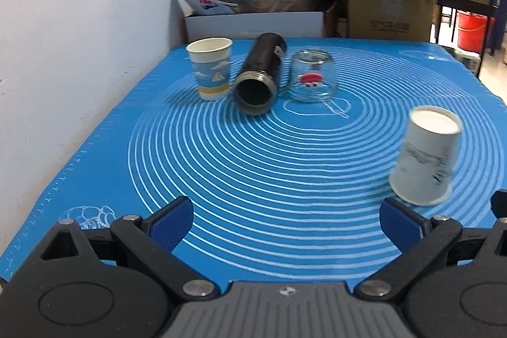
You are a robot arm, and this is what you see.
Input: In a depth map coloured red for near and blue for far, would the white cup seen at (422, 173) be bluer than the paper cup seen at (210, 55)?
Output: no
Input: Would the lens need a shorter focus distance for the paper cup seen at (210, 55) than for the white cup seen at (422, 173)?
Output: no
Input: If a scanner swept across the photo starting from its right edge, which would it reach first, the paper cup seen at (210, 55) or the white cup seen at (422, 173)?
Output: the white cup
Input: If the image is cropped to the columns between its left edge and the white cup seen at (422, 173)'s center, is the paper cup seen at (210, 55)'s center inside the crop?
Output: yes
